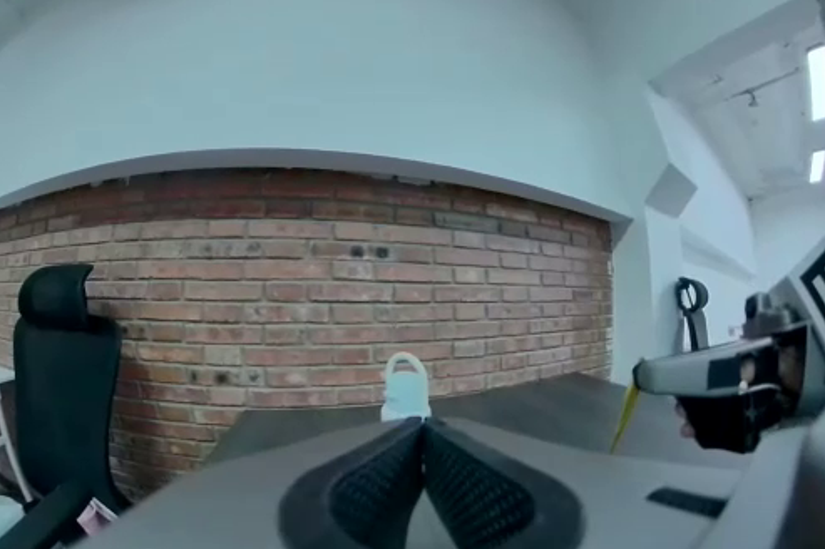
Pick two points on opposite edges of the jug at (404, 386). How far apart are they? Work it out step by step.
True size ≈ 7.6 cm
Opposite edges: (384, 386), (429, 386)
Apparent size = 429 − 384 = 45 px
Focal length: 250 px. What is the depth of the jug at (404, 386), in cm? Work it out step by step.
Distance = focal length × true size ÷ apparent size = 250 × 7.6 ÷ 45 = 42.2 cm
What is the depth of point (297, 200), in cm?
64.8
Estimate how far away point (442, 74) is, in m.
0.645
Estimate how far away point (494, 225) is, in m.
0.841
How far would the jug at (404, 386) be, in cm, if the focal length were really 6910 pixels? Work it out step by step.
Distance = focal length × true size ÷ apparent size = 6910 × 7.6 ÷ 45 = 1167.0 cm
